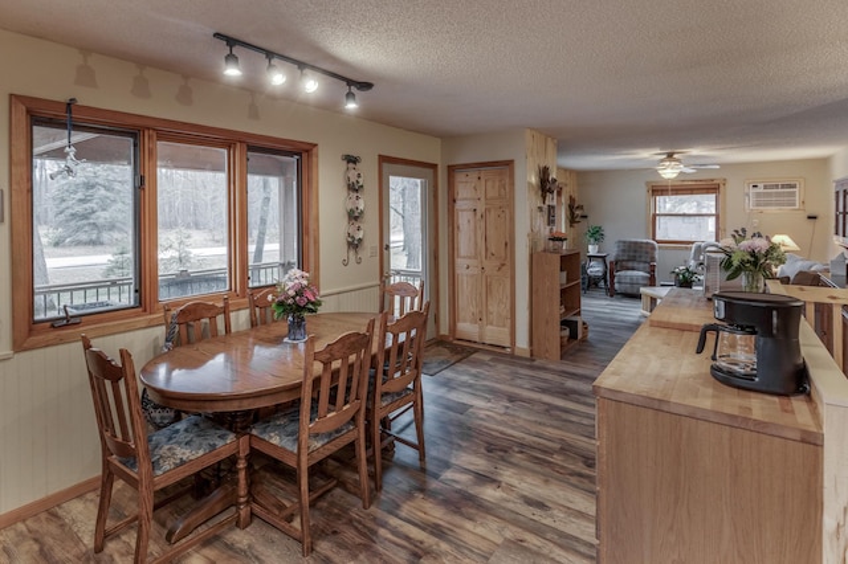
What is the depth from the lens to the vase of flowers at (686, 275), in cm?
440.2
